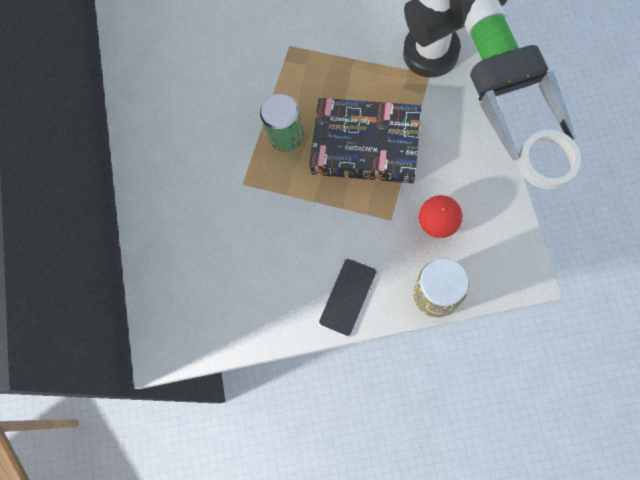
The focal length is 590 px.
Quick check: how far is the can at (282, 122) from the phone at (347, 297)? A rough figure will do. Don't use digits.

Fourteen inches

What is the depth value of the phone at (347, 297)? A rough figure will do. Don't use digits.

Forty-three inches

Need the closer of the box at (365, 140) and the jar at (441, 287) to the camera.

The jar

Of the can at (282, 122) and the point at (555, 246), which has the smaller depth?

The can at (282, 122)

How far back is the point at (337, 354) relative to the point at (299, 68), as seen by the camera? A rough figure will do. Don't use digits.

Twenty-five inches

At what distance from the camera does the point at (458, 12) appear? A rough figure will do. Don't use digits.

Forty-one inches

what is distance of the point at (346, 266) to the camera
A rough figure will do. Don't use digits.

Forty-four inches

How far away does the point at (350, 175) sit from the point where this was shot? A rough figure will do. Don't use digits.

Forty-six inches

